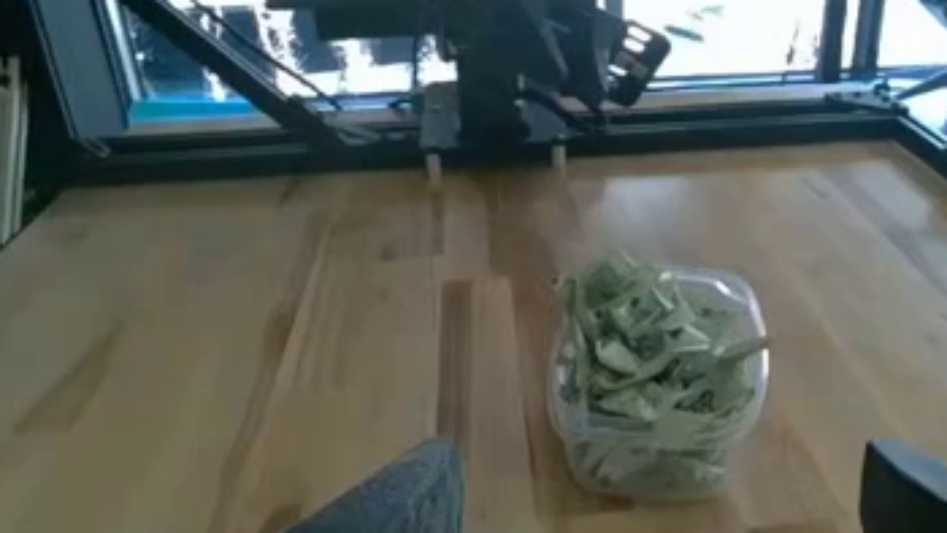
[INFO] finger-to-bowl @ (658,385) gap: 28.8 cm
